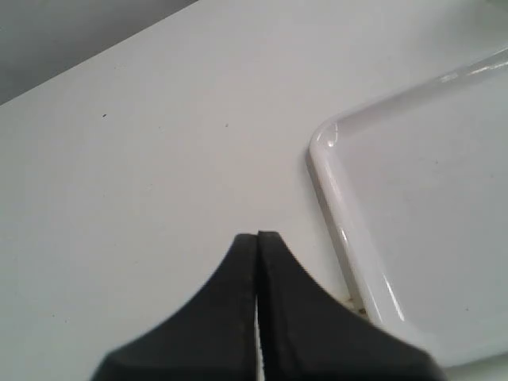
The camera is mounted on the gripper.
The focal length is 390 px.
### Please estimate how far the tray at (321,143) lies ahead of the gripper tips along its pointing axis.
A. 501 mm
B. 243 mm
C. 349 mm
B

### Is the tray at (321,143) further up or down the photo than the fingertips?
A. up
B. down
A

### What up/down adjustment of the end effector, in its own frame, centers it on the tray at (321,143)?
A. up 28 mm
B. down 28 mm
B

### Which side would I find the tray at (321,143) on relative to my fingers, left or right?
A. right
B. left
A

